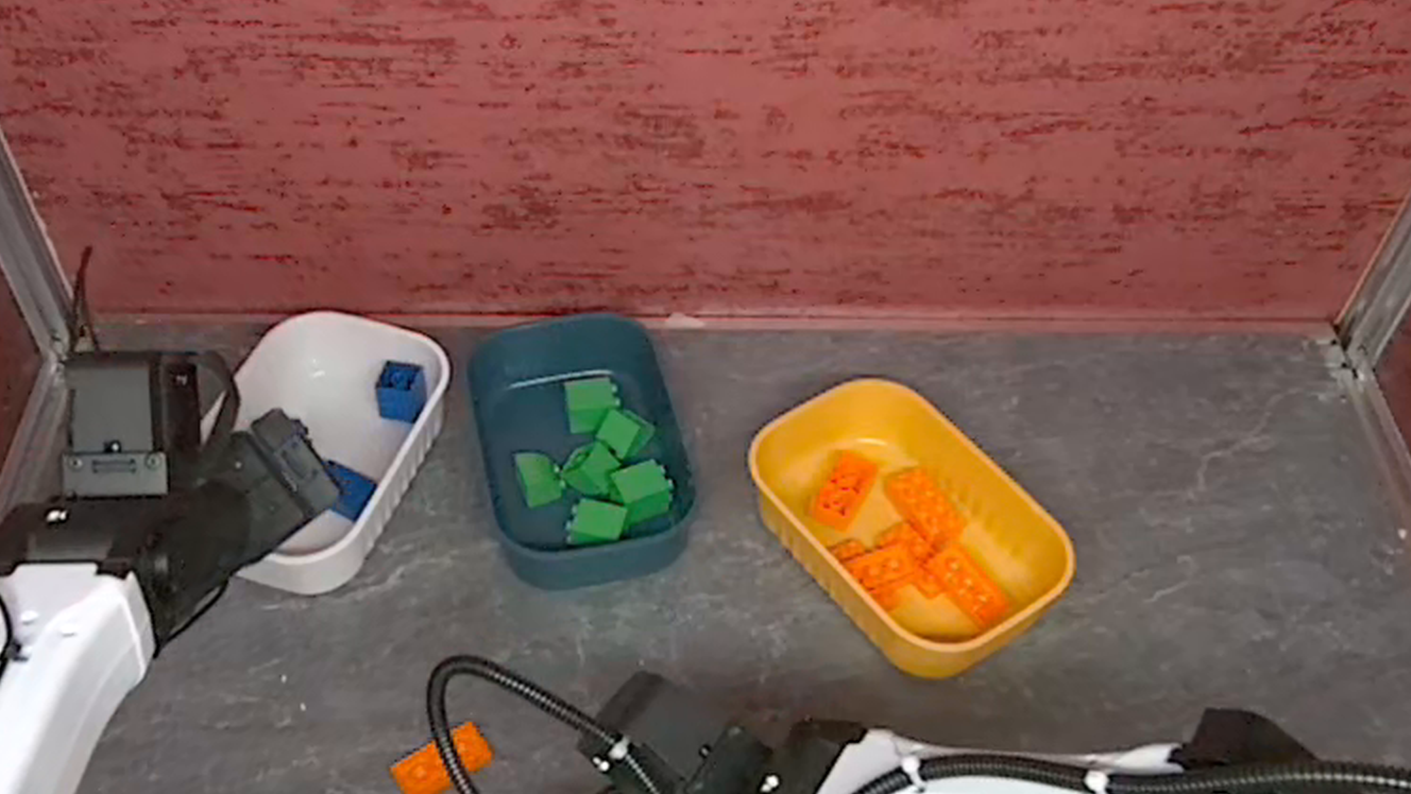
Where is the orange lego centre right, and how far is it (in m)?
(894, 581), 1.045 m
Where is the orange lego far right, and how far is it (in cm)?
(939, 518), 108.0 cm
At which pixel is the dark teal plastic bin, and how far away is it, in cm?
(592, 479), 110.4 cm
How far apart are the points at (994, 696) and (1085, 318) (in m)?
0.436
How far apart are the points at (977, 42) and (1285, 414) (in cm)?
43.5
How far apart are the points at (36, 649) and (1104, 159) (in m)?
0.902
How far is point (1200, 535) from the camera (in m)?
1.107
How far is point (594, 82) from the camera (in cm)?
106.7
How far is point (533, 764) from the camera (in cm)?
97.2
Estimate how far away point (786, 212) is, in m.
1.170
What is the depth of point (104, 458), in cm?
66.6
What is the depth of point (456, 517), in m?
1.110
